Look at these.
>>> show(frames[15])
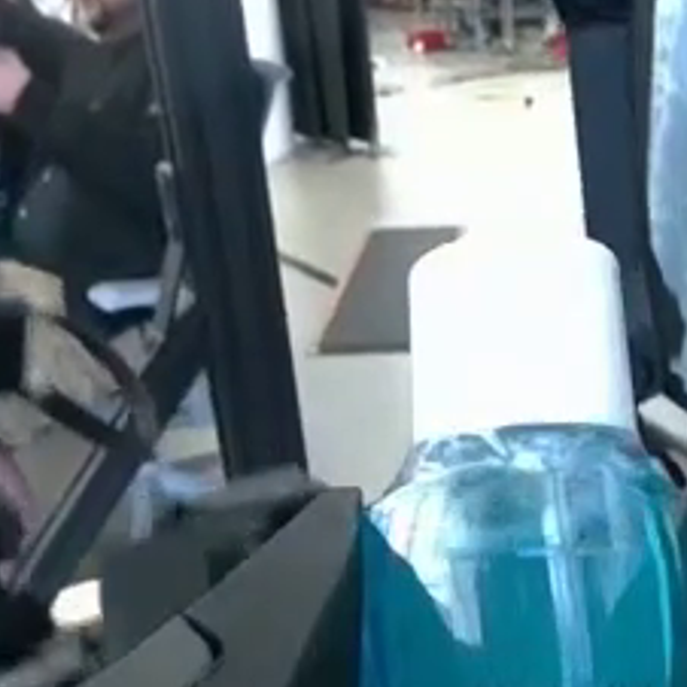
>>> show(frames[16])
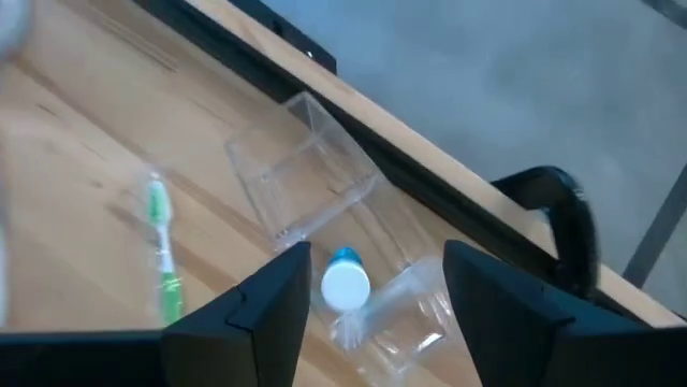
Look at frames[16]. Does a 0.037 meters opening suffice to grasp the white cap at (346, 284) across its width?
yes
